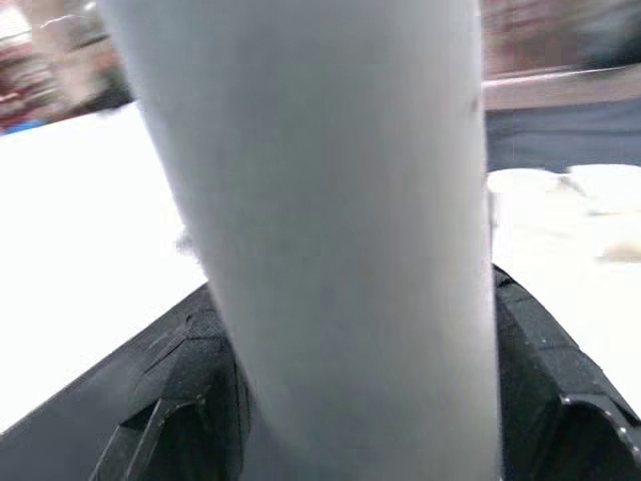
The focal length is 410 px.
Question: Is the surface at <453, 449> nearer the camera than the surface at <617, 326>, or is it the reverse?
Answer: the surface at <453, 449>

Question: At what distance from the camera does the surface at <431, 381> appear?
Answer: 5.6 cm

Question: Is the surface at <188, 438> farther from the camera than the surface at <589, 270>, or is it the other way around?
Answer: the surface at <589, 270>

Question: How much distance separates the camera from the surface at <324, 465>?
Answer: 6.1 cm

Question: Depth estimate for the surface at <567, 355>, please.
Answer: 6.4 cm

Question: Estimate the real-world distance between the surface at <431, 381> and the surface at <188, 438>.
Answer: 3.8 cm

